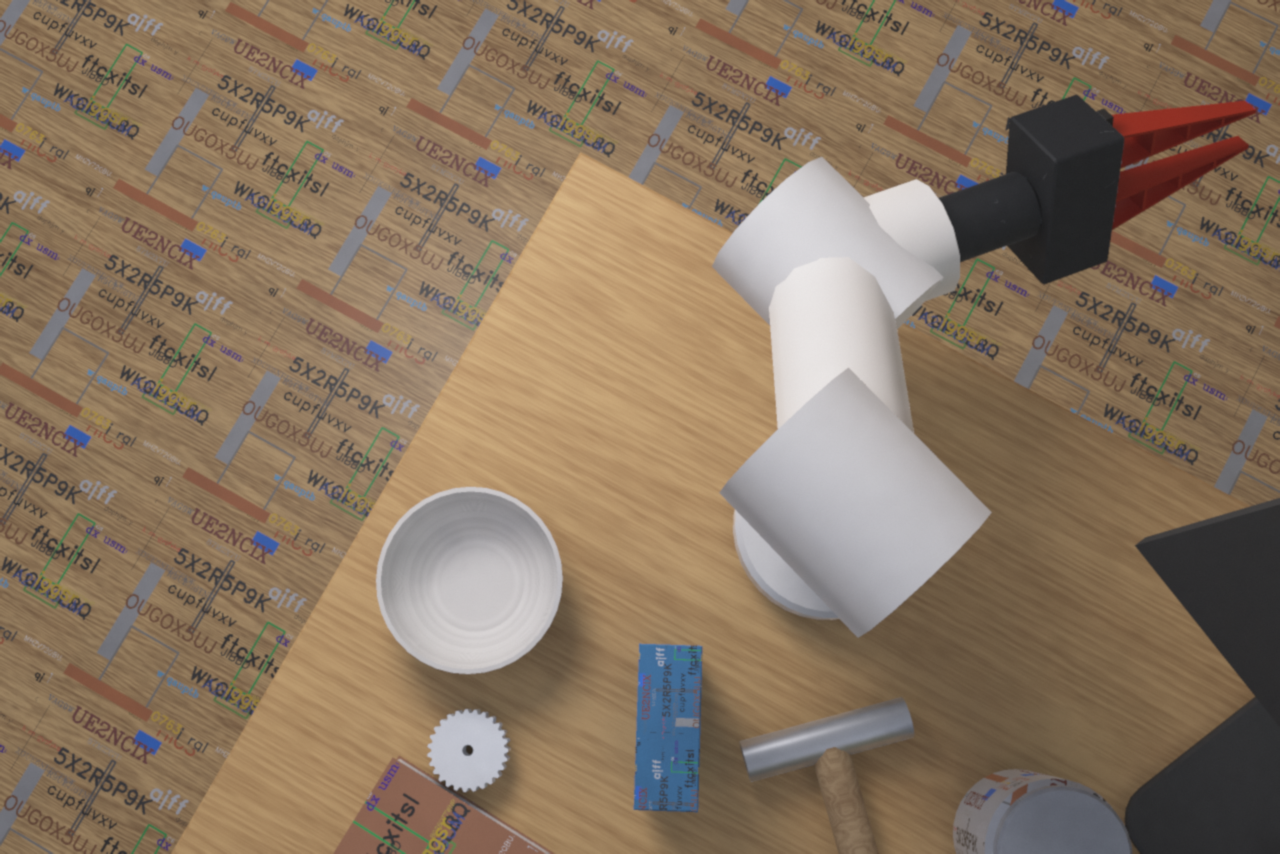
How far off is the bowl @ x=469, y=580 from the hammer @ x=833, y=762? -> Around 26.7 centimetres.
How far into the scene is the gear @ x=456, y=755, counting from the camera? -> Approximately 99.1 centimetres.
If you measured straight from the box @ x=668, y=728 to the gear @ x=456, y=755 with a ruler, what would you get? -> approx 20.3 centimetres
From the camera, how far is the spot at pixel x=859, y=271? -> Somewhere near 87.2 centimetres.
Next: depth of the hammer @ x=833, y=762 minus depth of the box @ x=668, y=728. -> 13.6 centimetres behind.
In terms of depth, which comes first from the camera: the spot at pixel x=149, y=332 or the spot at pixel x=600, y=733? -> The spot at pixel x=600, y=733 is closer to the camera.
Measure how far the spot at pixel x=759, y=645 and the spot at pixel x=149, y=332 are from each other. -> They're about 98.2 centimetres apart.
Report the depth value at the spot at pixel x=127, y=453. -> I'd estimate 170.4 centimetres.
